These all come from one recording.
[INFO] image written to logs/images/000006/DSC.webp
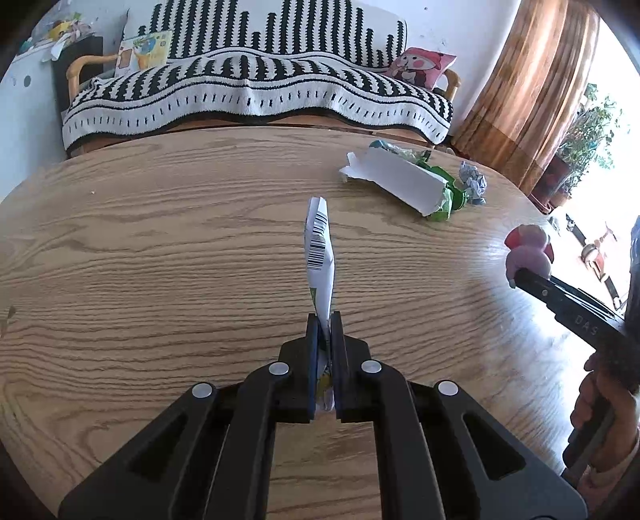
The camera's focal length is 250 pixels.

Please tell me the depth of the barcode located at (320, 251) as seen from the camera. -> ~9.7 centimeters
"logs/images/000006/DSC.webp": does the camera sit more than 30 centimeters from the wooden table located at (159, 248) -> no
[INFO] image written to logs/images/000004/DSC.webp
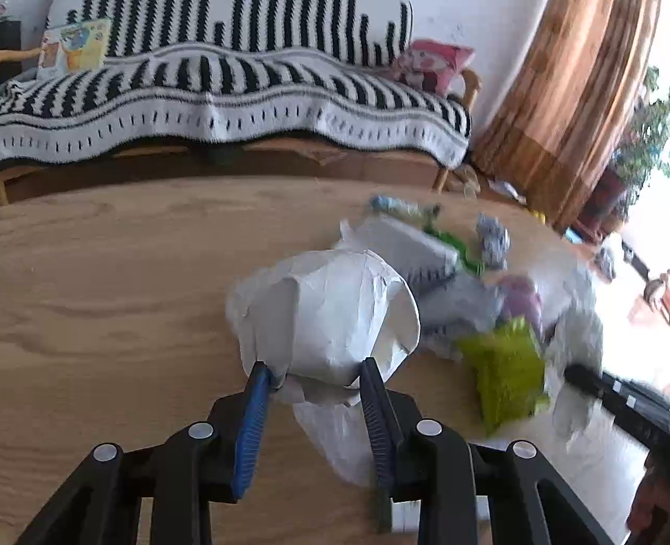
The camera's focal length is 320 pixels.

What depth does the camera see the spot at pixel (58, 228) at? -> ~23.5 centimeters
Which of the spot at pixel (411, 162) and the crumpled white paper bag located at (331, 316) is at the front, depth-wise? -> the crumpled white paper bag located at (331, 316)
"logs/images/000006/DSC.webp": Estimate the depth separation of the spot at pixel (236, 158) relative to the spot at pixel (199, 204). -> ~5.4 centimeters
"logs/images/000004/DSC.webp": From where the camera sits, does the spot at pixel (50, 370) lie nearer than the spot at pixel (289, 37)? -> yes
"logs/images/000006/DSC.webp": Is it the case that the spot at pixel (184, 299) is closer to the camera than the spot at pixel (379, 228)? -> yes
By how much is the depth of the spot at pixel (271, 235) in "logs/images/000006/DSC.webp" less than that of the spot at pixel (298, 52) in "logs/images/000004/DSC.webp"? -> 89.1 centimeters
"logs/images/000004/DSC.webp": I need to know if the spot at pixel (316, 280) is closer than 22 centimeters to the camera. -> yes
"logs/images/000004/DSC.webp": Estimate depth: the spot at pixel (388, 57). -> ~122.8 centimeters
